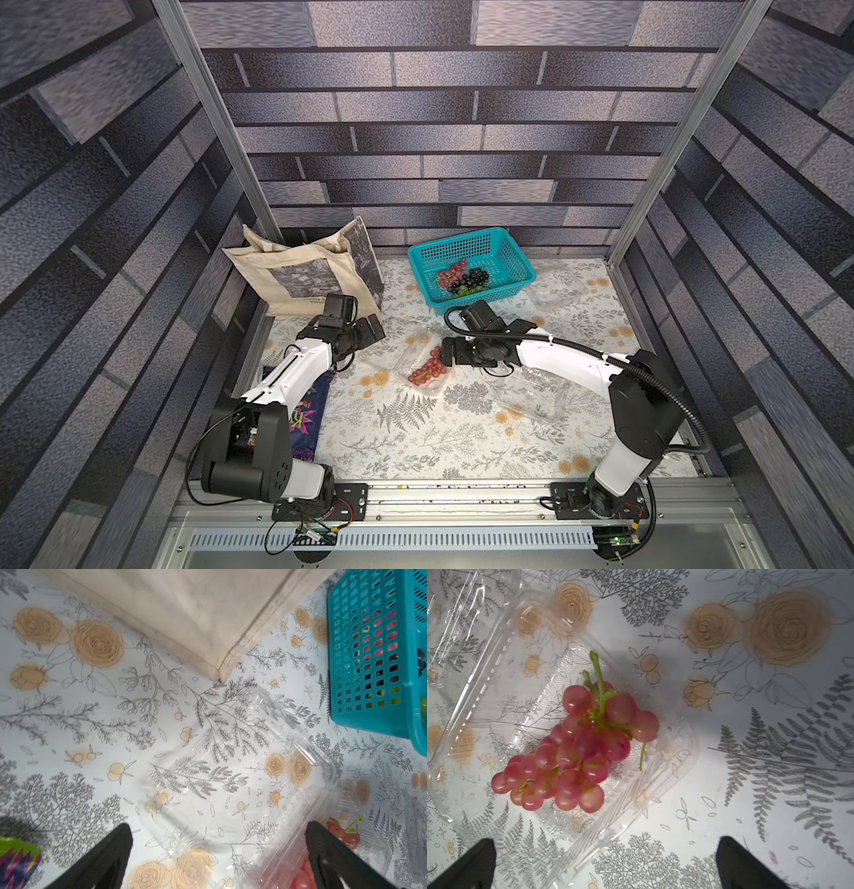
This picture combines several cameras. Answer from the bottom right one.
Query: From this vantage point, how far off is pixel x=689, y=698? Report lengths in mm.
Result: Approx. 162 mm.
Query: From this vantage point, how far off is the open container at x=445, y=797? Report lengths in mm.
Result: Approx. 226 mm.
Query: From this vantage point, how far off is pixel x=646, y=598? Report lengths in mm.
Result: Approx. 160 mm.
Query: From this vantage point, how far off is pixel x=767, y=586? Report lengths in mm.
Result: Approx. 146 mm.
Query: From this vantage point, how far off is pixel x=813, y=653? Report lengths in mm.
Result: Approx. 145 mm.
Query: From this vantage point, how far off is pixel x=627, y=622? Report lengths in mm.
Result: Approx. 165 mm.
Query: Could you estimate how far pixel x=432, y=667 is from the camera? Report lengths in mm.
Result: Approx. 213 mm.
